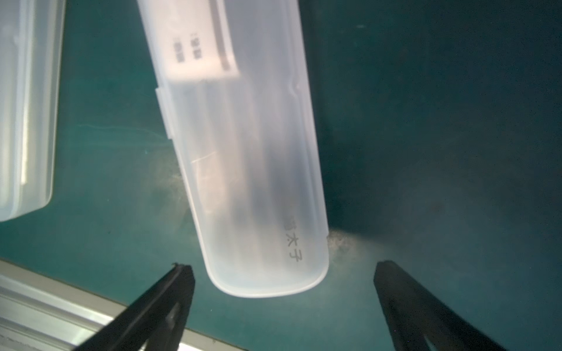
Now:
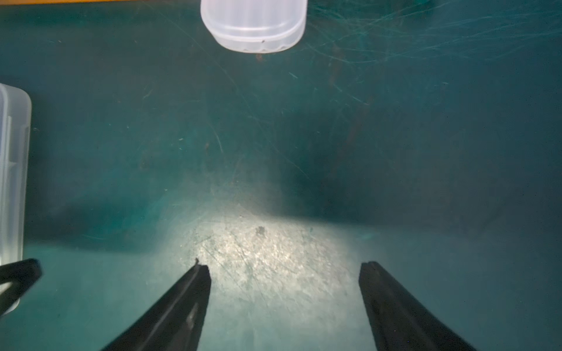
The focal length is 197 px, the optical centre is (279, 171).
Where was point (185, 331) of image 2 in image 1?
on the gripper
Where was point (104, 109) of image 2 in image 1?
out of view
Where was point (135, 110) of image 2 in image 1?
out of view
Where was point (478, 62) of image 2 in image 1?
out of view
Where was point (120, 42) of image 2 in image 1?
out of view
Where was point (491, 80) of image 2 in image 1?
out of view
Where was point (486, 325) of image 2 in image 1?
out of view
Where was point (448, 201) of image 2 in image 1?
out of view
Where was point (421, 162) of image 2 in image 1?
out of view
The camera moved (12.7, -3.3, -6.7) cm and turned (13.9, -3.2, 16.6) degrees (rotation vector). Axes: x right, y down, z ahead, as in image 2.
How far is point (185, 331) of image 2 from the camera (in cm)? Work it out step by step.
Same point in image 1: it moves with the camera, so can't triangulate
Depth ≈ 8.1 cm
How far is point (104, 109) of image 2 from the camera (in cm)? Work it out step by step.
Same point in image 1: out of view, so can't triangulate
Depth ≈ 19.3 cm
